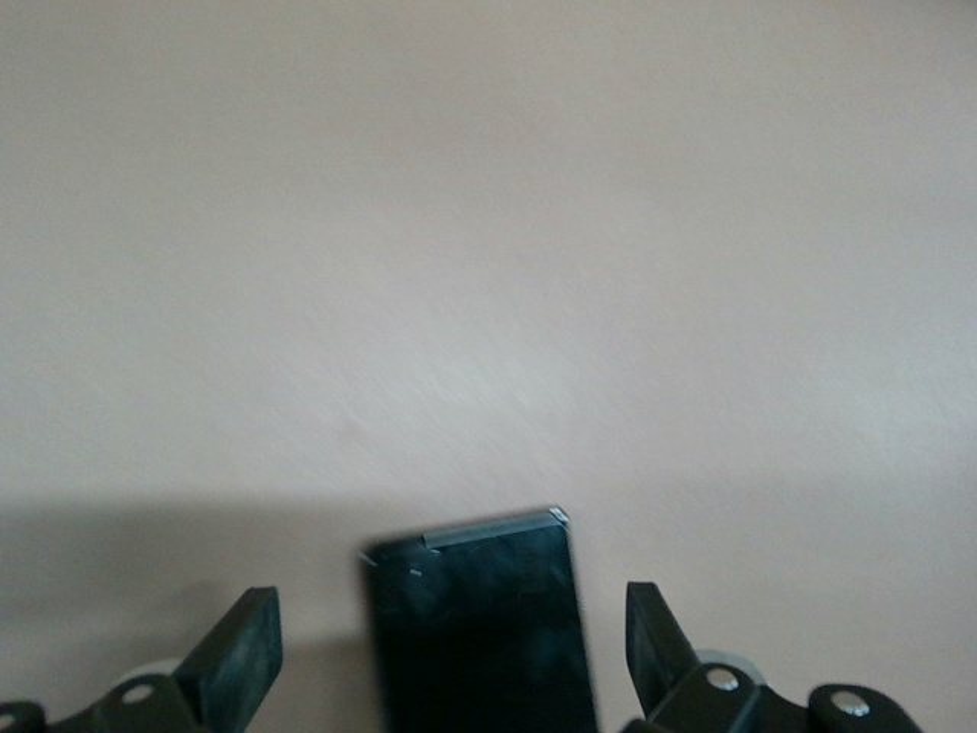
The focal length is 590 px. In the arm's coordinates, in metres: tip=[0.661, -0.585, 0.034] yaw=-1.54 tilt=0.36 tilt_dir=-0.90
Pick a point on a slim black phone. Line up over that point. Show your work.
Slim black phone: pixel (473, 602)
Spot straight below the gripper: (431, 570)
Gap right in the picture ≈ 0.015 m
Gap up in the picture ≈ -0.012 m
Picture right, in the arm's axes = (cos(yaw), sin(yaw)) = (cos(-1.54), sin(-1.54)) = (0.031, -1.000)
Picture up, in the arm's axes = (-sin(yaw), cos(yaw)) = (1.000, 0.031)
Move = gap right × picture right + gap up × picture up = 0.015 × (0.031, -1.000) + (-0.012) × (1.000, 0.031) = (-0.012, -0.015) m
Target = tip + move = (0.661, -0.585) + (-0.012, -0.015) = (0.649, -0.600) m
Distance to move = √((-0.012)² + (-0.015)²) = 0.019 m
Already lined up (within 0.02 m)? 0.019 < 0.02, so yes
